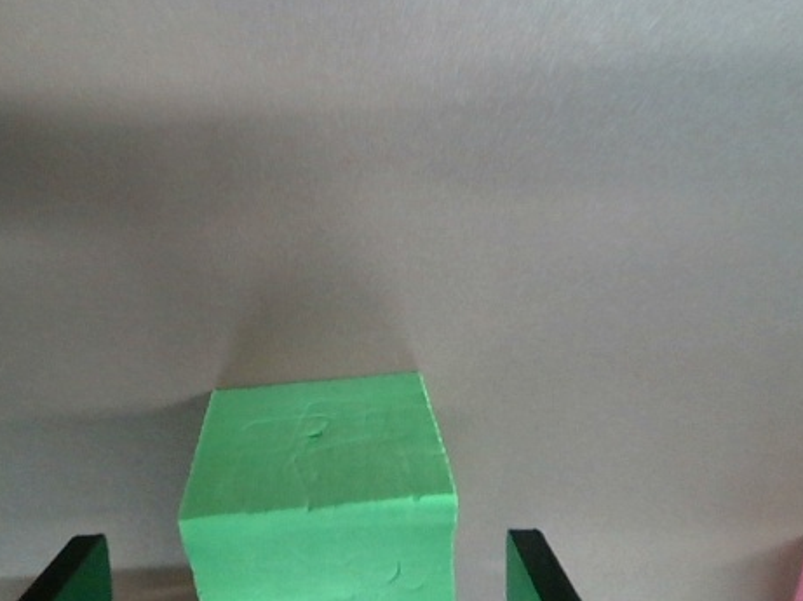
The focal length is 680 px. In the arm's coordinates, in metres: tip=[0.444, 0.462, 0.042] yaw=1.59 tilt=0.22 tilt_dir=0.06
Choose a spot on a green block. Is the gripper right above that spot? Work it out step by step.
Green block: at (324, 532)
Where the gripper would land: (310, 544)
Offset right in the picture ≈ 0.004 m
Offset up in the picture ≈ 0.015 m
Picture right, in the arm's axes = (cos(yaw), sin(yaw)) = (cos(1.59), sin(1.59)) = (-0.019, 1.000)
Picture up, in the arm's axes = (-sin(yaw), cos(yaw)) = (-1.000, -0.019)
Move = offset right × picture right + offset up × picture up = 0.004 × (-0.019, 1.000) + 0.015 × (-1.000, -0.019) = (-0.015, 0.004) m
Target = tip + move = (0.444, 0.462) + (-0.015, 0.004) = (0.429, 0.466) m
Length of the move = √((-0.015)² + 0.004²) = 0.016 m
Lined up (within 0.02 m)? 0.016 < 0.02, so yes
